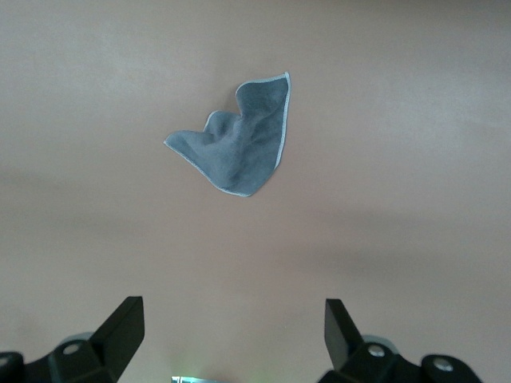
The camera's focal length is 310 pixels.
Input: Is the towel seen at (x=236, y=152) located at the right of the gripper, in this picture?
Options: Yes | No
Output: No
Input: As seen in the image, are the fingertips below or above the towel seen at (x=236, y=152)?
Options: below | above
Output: below
